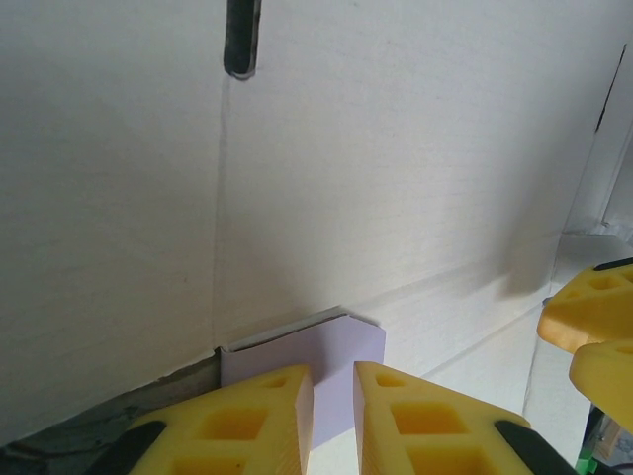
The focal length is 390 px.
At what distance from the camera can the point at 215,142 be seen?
0.065 metres

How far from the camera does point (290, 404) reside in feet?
0.228

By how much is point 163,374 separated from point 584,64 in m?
0.192

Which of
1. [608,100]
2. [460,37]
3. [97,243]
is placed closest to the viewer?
[97,243]

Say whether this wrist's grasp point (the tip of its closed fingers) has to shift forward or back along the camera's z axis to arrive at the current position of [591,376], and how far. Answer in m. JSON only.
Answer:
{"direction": "forward", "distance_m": 0.033}

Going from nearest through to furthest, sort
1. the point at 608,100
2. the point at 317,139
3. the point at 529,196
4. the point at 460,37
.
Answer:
the point at 317,139, the point at 460,37, the point at 529,196, the point at 608,100

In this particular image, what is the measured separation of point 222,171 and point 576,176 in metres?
0.192

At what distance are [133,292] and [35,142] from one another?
25 mm

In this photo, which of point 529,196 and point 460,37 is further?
point 529,196

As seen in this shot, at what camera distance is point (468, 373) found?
0.165 metres

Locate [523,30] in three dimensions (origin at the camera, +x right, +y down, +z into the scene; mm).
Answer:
(63, -65, 120)

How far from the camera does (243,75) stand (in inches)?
2.59

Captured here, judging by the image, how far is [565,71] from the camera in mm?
150

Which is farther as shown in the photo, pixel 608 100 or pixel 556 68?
pixel 608 100

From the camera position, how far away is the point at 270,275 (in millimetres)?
80

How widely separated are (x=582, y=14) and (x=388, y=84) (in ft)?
0.368

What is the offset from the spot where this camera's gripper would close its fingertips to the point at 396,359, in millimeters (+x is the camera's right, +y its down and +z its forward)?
(22, 4, 30)

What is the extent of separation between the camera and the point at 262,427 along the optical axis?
0.062m

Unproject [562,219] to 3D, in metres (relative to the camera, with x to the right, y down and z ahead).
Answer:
(0.123, -0.010, 0.196)

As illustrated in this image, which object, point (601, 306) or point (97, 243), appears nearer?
point (97, 243)

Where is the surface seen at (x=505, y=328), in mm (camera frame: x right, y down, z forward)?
(87, 43, 182)

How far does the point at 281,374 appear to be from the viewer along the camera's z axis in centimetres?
8.2

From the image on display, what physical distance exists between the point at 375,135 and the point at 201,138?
0.138ft

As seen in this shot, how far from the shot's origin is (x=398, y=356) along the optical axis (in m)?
0.123

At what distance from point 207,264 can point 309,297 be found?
2.8 centimetres

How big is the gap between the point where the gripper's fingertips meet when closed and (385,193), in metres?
0.049

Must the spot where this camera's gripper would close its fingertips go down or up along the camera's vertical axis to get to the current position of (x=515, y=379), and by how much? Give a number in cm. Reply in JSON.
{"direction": "down", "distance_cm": 4.4}
